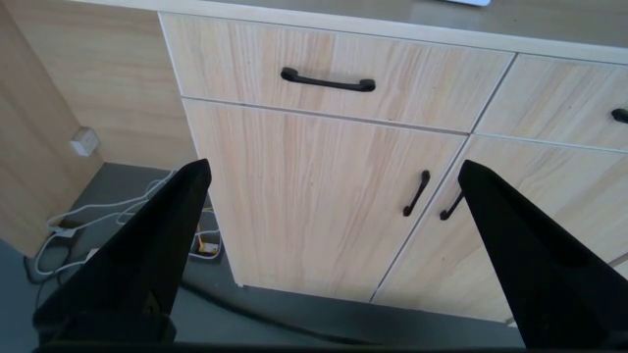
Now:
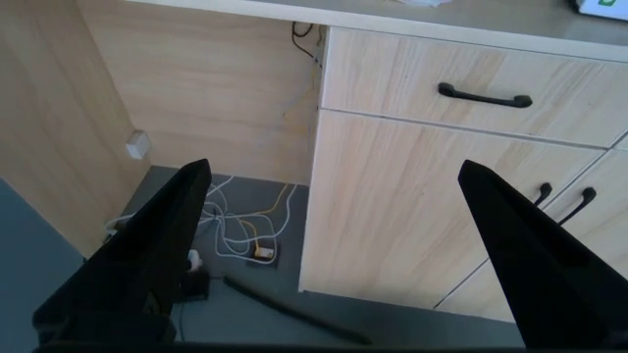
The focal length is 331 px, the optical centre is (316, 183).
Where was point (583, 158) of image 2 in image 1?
[449, 144]
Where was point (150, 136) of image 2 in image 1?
[98, 133]
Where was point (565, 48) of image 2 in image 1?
[386, 29]
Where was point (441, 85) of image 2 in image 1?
[283, 70]
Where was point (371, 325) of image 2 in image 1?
[309, 319]
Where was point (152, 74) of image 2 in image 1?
[87, 69]
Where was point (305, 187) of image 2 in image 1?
hidden
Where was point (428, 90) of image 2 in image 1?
[275, 76]
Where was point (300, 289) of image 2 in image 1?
[239, 284]
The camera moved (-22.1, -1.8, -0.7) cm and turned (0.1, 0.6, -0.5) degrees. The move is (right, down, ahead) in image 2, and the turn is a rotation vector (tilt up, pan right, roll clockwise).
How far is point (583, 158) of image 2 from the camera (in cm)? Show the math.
In image 1: (449, 144)
Lens distortion: small
Without the rotation = (449, 144) rotated by (-0.1, -0.6, 0.5) degrees = (445, 146)
Shift in x = 445 - 583 = -138 px
Pixels from centre = 445 - 316 = 129 px
Depth = (focal length * move right - pixels from centre * move ahead) / shift = (331 * (-22.1) - 129 * (-0.7)) / (-138) = (-7315.1 - (-90.3)) / (-138) = -7224.8 / (-138) = 52.4 cm
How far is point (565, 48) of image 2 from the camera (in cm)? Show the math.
In image 1: (386, 29)
Lens distortion: small
Without the rotation = (386, 29) rotated by (-0.1, -0.6, 0.5) degrees = (384, 31)
Shift in x = 384 - 565 = -181 px
Pixels from centre = 384 - 316 = 68 px
Depth = (focal length * move right - pixels from centre * move ahead) / shift = (331 * (-22.1) - 68 * (-0.7)) / (-181) = (-7315.1 - (-47.6)) / (-181) = -7267.5 / (-181) = 40.2 cm
